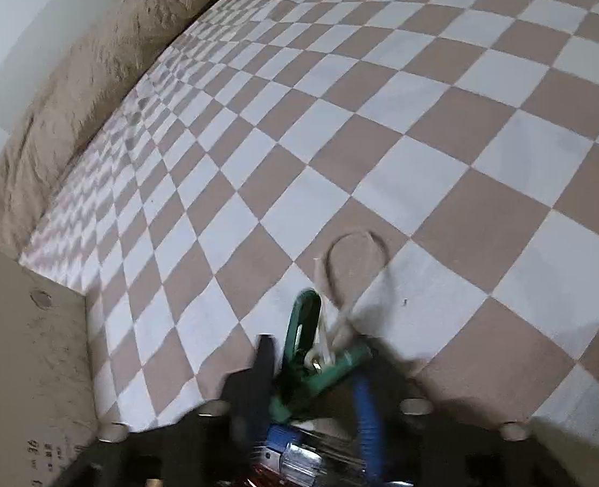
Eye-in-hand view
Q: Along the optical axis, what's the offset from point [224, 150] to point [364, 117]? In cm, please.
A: -7.1 centimeters.
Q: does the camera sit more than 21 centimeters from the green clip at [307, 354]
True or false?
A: False.
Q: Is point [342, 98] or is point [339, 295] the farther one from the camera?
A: Point [342, 98].
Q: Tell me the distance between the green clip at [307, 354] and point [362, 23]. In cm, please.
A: 24.0 centimeters.
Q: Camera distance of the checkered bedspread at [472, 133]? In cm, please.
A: 12.4 centimeters.
